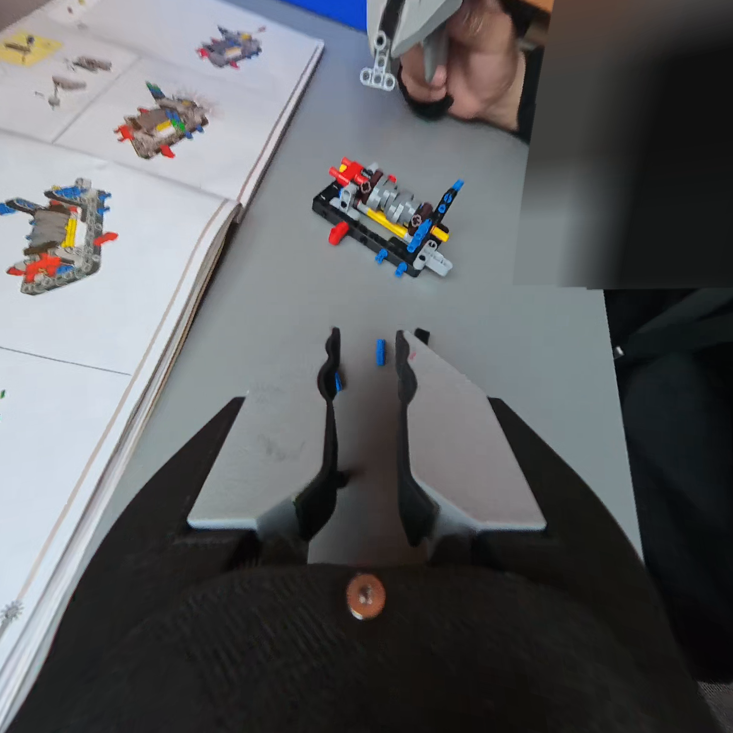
1. I'd like to know the distance between the point at 13,121 and the point at 269,266. Report lengths in millimetres. Use a full sentence.
In the real scene, the point at 13,121 and the point at 269,266 are separated by 172 millimetres, point to point.
2. Need depth of the point at 367,374 from the camera. Report lengths in millimetres. Use a full sentence.
The z-distance from the camera to the point at 367,374 is 189 millimetres.
3. Let me know the depth of the point at 13,121. Report lengths in millimetres. Use a full sentence.
The point at 13,121 has a depth from the camera of 198 millimetres.
4. Is the point at 598,313 more in the foreground than the point at 198,212? (yes/no)
no
5. Compute the depth of the point at 468,255 in camera coordinates. Report lengths in millimetres. Use a full sentence.
By my estimate, the point at 468,255 is 253 millimetres from the camera.
6. please estimate depth for the point at 593,455
Report lengths in millimetres. Use a full sentence.
Relative to the camera, the point at 593,455 sits at a depth of 202 millimetres.
7. Now find how far the point at 468,255 is from the point at 198,212. Report lengths in millimetres. Use a full sentence.
The point at 468,255 lies at a distance from the point at 198,212 of about 185 millimetres.
8. Quick one: depth of the point at 269,266? Report lengths in millimetres. Answer in a sentence.
The camera's distance to the point at 269,266 comes out to 205 millimetres.
